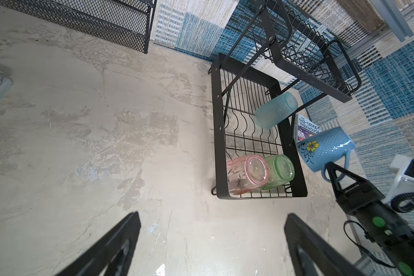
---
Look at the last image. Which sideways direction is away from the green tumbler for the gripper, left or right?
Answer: left
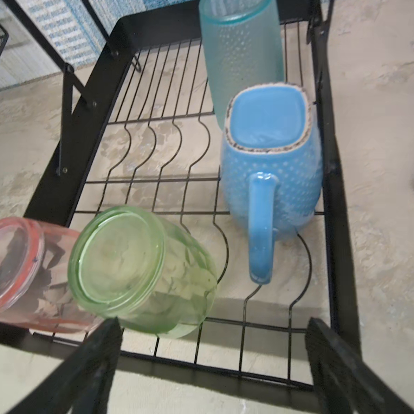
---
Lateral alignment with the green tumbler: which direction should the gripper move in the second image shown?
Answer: left
